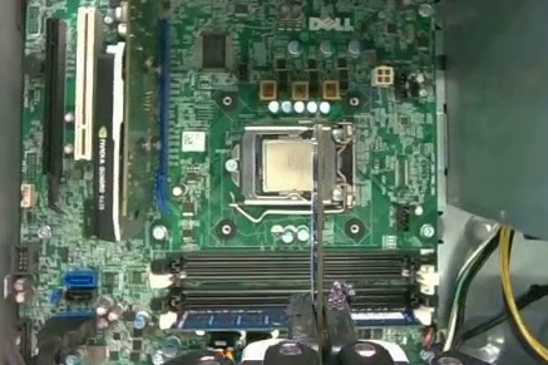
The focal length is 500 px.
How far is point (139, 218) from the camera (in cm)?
25.3
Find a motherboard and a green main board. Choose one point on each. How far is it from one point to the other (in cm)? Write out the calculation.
Motherboard: pixel (183, 89), depth ≈ 29.3 cm
Green main board: pixel (256, 23), depth ≈ 29.7 cm
Difference across the image ≈ 5.8 cm
Depth difference = 29.7 - 29.3 = 0.4 cm
Total distance = √(difference across the image² + depth difference²) = √(5.8² + 0.4²) = 5.8 cm
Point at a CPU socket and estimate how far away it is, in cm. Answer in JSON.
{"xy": [276, 171], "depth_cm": 28.7}
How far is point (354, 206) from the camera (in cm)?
29.3
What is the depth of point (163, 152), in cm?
28.2
